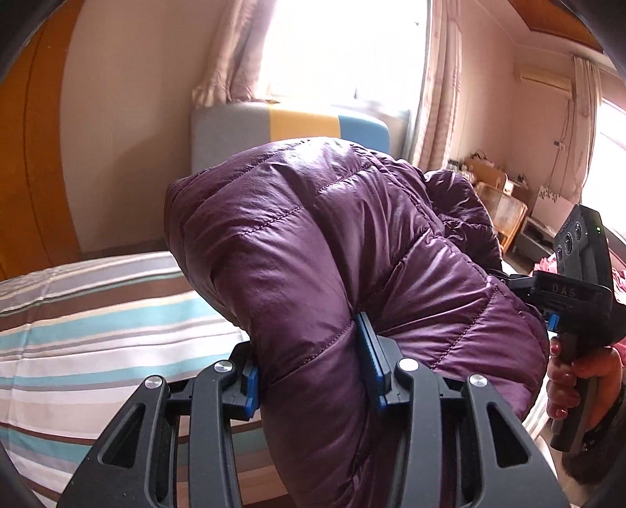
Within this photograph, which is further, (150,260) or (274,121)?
(274,121)

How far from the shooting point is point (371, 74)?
1.295 meters

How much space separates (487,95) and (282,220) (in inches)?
114.15

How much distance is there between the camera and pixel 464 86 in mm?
1441

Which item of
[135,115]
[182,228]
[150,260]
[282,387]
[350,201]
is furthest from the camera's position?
[135,115]

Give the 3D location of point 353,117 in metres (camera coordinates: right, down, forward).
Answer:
(0.236, -0.817, 1.180)

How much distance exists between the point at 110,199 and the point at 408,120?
6.900ft

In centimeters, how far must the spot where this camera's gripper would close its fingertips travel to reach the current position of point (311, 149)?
10.5

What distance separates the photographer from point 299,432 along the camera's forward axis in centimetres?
7.7

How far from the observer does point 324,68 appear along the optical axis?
3.919 feet

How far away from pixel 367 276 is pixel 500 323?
98 millimetres

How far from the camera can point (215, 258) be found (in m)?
0.096

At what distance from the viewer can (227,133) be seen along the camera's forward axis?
938mm

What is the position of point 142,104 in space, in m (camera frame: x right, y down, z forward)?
(-0.923, -0.856, 0.853)

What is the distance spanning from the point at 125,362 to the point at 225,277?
0.879 feet

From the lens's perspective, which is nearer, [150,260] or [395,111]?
[150,260]

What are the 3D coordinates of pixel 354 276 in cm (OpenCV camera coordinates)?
(2.1, 0.8, 11.9)

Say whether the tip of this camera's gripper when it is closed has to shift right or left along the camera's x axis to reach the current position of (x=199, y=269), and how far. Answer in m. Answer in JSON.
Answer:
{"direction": "left", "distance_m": 0.051}

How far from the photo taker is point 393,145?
159.5 cm

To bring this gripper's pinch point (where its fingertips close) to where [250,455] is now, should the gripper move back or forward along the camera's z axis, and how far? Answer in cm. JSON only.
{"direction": "forward", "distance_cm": 3.2}

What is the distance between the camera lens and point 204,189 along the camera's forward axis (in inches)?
4.38

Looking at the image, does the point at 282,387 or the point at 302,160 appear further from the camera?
the point at 302,160

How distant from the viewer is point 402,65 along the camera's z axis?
128.7 centimetres

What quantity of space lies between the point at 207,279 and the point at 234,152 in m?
1.058

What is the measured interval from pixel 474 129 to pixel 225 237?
267.1 centimetres

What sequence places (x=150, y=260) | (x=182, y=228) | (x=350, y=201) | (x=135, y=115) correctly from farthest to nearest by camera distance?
(x=135, y=115) → (x=150, y=260) → (x=350, y=201) → (x=182, y=228)

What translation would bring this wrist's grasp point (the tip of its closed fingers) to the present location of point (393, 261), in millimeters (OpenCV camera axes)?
(47, -35, 3)
